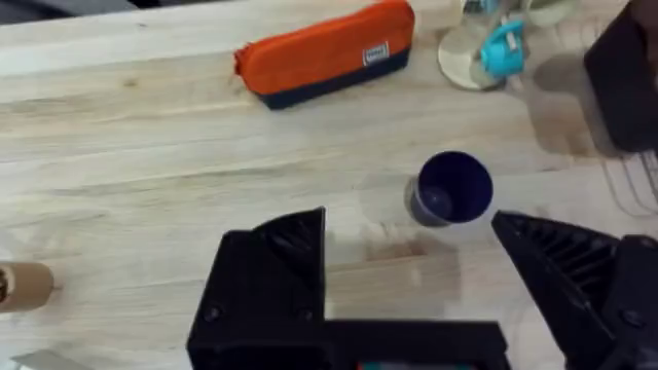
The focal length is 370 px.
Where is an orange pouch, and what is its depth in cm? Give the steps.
Position in the image: (306, 62)
Endpoints: (245, 82), (413, 28)
Size in the image = sqrt((413 - 245)^2 + (82 - 28)^2) = 176 px
True size ≈ 23.1 cm
Distance from the camera = focal length * true size / size in the image = 370 * 23.1 / 176 = 48.6 cm
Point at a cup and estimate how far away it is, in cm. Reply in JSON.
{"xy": [453, 189], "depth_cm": 45.9}
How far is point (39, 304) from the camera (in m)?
0.469
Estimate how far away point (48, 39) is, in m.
0.575
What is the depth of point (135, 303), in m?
0.469
